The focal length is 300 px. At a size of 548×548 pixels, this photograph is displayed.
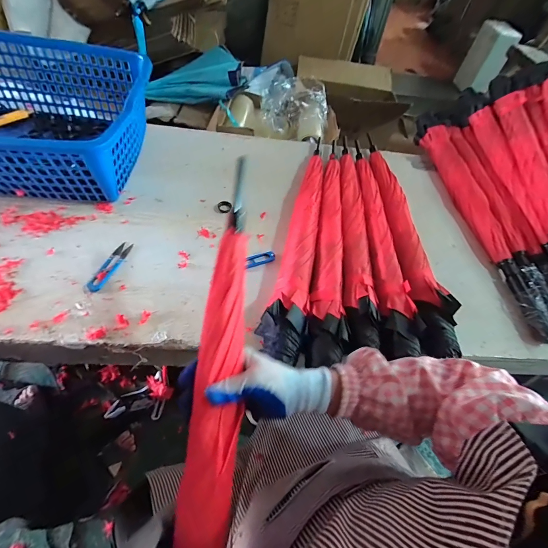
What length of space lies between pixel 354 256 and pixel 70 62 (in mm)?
752

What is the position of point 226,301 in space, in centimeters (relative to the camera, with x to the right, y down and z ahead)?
(-5.5, 3.2, 34.2)

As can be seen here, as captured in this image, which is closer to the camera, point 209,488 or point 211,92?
point 209,488

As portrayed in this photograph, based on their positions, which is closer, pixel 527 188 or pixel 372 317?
pixel 372 317

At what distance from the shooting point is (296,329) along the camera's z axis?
0.47 meters

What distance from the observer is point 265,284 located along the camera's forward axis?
56.4 centimetres

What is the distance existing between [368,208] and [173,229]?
417 millimetres

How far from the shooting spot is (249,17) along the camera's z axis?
1628 mm

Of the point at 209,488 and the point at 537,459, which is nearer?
the point at 537,459

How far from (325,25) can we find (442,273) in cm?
163.0

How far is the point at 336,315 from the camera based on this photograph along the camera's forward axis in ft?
1.60

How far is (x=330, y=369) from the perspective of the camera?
365 mm

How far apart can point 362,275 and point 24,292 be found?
0.58 meters

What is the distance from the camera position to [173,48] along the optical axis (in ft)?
4.46

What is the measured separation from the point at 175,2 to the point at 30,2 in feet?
1.82

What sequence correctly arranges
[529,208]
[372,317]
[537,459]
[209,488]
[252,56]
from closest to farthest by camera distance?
[537,459] → [209,488] → [372,317] → [529,208] → [252,56]

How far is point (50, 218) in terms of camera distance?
1.901 ft

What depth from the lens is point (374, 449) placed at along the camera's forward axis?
0.48m

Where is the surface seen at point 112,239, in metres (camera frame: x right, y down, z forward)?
(-0.312, -0.066, 0.577)

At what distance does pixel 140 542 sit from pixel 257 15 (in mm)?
2133

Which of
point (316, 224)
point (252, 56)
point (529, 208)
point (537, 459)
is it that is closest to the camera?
point (537, 459)

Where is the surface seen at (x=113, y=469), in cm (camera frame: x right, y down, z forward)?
(-48.8, 59.6, 90.7)

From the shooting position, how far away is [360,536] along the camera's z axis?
0.33 meters
